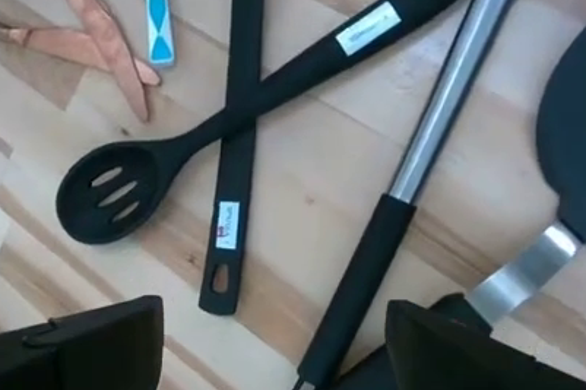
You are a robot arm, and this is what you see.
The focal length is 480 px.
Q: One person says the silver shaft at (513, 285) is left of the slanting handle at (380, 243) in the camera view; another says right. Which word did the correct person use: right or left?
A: Right.
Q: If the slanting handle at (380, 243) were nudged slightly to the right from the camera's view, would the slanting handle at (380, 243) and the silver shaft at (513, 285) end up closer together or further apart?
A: Closer together.
